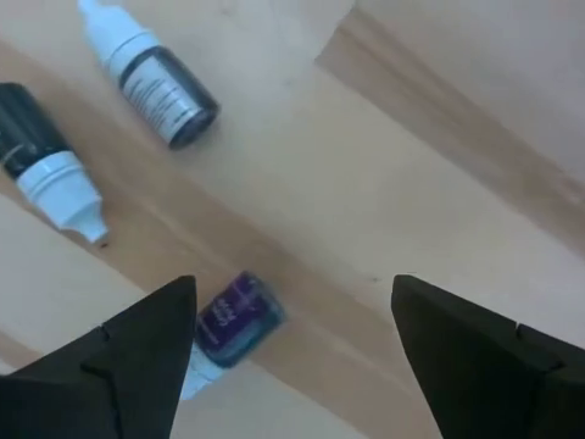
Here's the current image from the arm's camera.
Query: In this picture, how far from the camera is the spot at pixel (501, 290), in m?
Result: 0.137
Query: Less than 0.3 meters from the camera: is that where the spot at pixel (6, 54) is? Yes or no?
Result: yes
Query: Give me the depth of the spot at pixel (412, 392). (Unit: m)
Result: 0.135
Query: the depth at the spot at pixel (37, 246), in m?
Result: 0.116
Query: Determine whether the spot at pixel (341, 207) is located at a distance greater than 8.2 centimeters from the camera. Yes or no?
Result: yes
